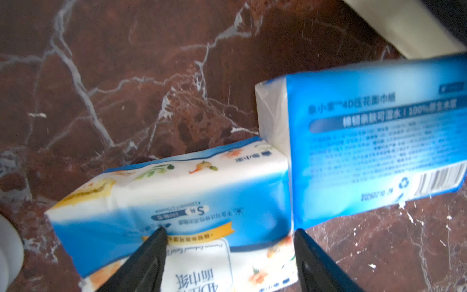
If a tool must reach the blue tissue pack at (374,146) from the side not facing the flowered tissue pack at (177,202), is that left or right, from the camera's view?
right
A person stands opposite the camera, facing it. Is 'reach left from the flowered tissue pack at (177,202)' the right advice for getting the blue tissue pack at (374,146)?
yes
